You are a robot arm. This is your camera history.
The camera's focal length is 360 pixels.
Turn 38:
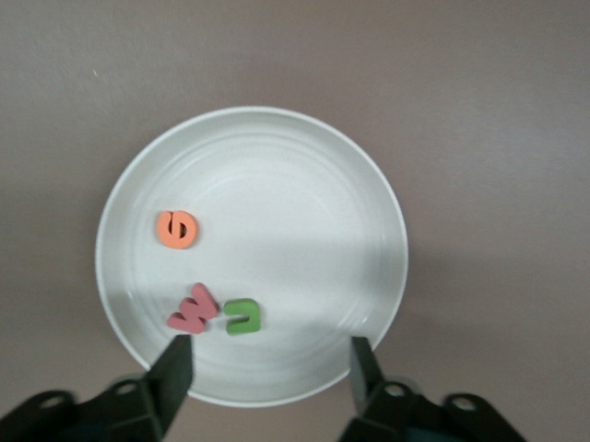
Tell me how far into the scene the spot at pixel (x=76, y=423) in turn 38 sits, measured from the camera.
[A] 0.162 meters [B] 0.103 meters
B
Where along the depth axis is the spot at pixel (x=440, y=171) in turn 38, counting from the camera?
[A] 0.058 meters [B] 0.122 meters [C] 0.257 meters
C
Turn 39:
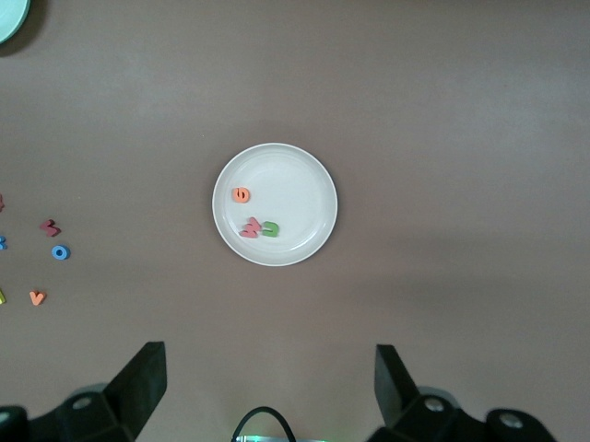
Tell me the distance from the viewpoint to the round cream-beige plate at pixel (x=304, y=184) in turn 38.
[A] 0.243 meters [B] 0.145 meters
A
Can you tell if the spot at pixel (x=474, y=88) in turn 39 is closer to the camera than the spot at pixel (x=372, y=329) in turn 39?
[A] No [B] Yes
B
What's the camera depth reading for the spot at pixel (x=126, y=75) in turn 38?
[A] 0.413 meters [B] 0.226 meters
B
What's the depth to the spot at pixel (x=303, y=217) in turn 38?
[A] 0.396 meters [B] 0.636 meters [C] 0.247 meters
C
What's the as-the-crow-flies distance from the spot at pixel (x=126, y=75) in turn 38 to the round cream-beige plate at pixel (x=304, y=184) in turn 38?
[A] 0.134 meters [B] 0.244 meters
A
